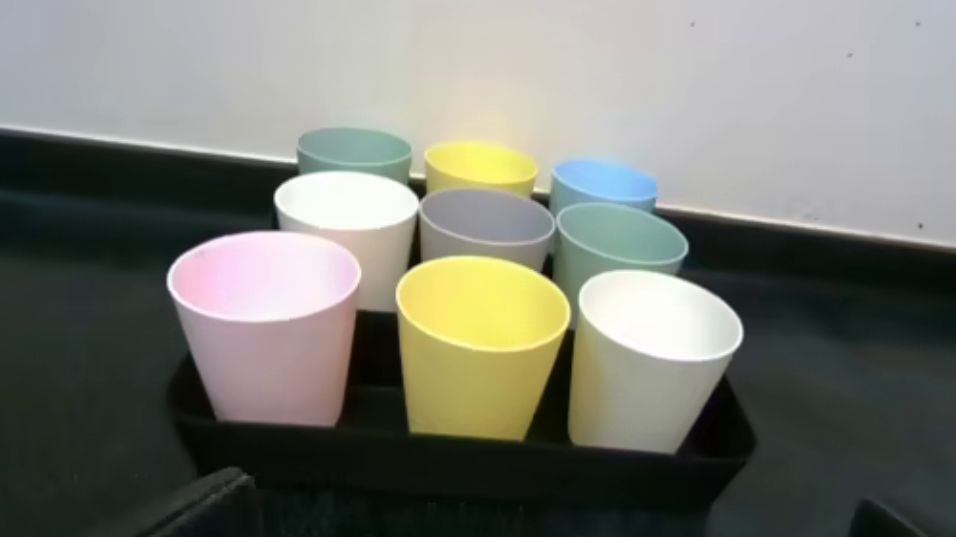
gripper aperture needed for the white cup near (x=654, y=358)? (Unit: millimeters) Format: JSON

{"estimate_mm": 65}

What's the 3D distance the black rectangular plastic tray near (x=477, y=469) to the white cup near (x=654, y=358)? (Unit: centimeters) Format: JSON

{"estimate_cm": 9.0}

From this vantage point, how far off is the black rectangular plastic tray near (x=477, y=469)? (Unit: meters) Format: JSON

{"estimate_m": 0.270}

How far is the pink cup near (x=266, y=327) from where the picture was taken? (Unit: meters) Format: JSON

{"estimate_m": 0.236}

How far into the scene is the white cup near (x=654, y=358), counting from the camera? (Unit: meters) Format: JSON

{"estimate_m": 0.251}

